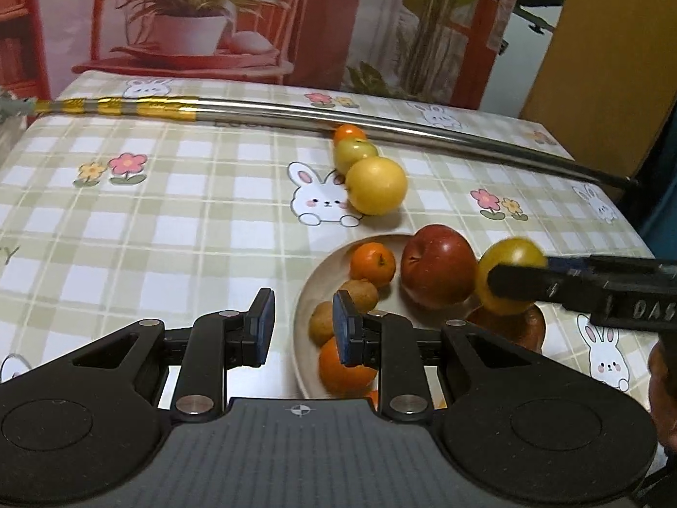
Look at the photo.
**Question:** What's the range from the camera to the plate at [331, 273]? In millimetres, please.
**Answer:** 263 mm.

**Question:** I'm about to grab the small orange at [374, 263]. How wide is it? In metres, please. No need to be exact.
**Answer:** 0.04 m.

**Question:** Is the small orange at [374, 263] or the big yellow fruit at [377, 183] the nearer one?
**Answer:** The small orange.

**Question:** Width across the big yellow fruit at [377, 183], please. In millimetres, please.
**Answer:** 57 mm.

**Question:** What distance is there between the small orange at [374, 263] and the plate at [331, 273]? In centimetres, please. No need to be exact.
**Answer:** 3 cm.

